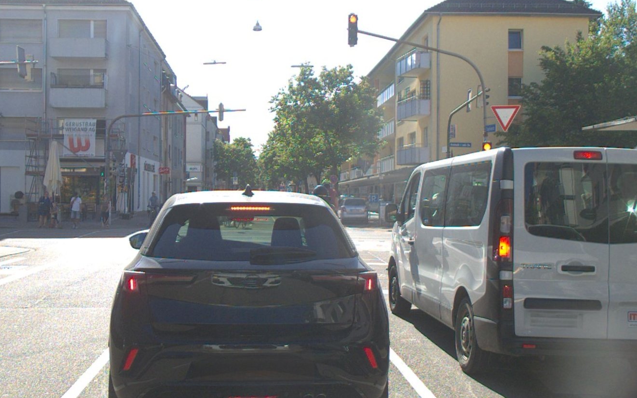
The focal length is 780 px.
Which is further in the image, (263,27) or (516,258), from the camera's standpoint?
(263,27)

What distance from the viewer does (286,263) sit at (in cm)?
459

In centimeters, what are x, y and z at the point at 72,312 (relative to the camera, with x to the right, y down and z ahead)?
(-322, 142, 1004)

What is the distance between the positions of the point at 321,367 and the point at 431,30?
148 feet

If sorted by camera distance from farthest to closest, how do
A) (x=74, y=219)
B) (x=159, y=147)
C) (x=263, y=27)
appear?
1. (x=159, y=147)
2. (x=74, y=219)
3. (x=263, y=27)

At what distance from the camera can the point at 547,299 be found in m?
6.39

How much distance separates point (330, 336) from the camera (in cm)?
448

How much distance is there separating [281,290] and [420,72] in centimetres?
4662

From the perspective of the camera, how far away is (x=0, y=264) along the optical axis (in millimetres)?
17245

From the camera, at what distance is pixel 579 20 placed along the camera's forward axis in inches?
1901

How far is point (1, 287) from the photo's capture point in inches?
507

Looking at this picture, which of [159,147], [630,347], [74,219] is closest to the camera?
[630,347]

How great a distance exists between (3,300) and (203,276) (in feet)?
25.8

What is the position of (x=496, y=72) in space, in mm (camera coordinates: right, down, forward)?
(10750, -7330, 47925)

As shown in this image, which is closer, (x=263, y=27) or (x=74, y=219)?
(x=263, y=27)

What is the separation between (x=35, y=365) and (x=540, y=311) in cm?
444

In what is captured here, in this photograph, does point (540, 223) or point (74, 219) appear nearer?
point (540, 223)

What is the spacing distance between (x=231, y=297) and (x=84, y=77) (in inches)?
1751

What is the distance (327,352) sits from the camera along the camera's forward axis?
182 inches

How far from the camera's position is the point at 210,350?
444cm

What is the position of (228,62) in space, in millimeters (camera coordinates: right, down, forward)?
(-5447, -7878, 46643)

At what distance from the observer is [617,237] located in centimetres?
635

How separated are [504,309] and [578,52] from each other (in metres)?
45.2
